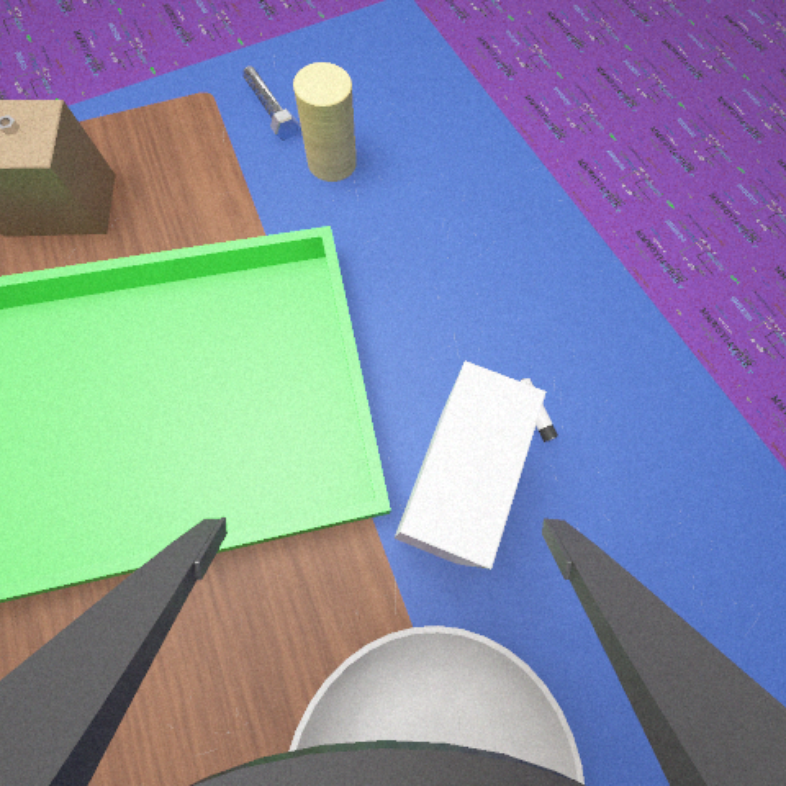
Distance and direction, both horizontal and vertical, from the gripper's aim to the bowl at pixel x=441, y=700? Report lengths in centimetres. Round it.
3 cm to the right, 16 cm down
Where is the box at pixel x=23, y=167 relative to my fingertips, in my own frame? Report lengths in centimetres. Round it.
22 cm to the left, 12 cm up, 20 cm forward
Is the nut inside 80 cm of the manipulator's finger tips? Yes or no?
yes
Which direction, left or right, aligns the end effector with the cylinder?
left
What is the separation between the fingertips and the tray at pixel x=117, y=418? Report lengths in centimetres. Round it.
24 cm
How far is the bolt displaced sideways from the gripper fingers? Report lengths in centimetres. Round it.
8 cm to the left
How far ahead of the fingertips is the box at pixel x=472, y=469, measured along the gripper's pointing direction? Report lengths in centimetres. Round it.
7 cm
